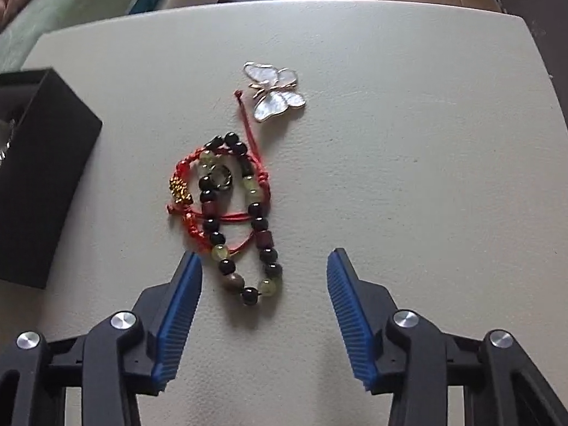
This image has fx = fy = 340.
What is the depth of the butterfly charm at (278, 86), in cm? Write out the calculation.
True span ≈ 2.4 cm
Endpoints: (255, 92), (297, 82)
Span in the image = √((297 − 255)² + (92 − 82)²) = 43 px
Distance from the camera = focal length × true span / span in the image = 340 × 2.4 / 43 = 19.0 cm
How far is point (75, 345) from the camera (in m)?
0.066
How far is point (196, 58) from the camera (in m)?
0.210
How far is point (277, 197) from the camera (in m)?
0.160
